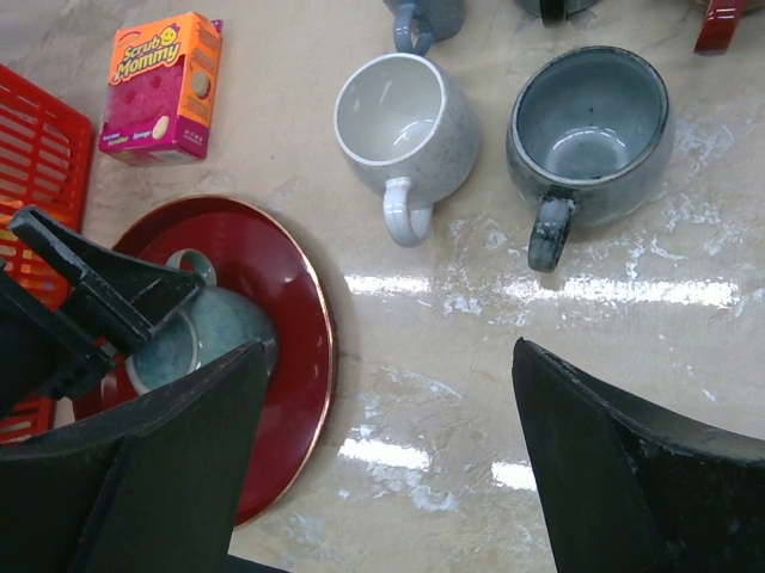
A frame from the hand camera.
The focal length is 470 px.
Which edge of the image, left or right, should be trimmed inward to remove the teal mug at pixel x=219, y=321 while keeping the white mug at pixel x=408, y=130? Left.
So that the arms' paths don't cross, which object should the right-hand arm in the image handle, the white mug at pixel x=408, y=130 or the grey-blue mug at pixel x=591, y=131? The grey-blue mug.
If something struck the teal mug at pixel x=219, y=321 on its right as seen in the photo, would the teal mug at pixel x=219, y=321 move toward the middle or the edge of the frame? The edge.
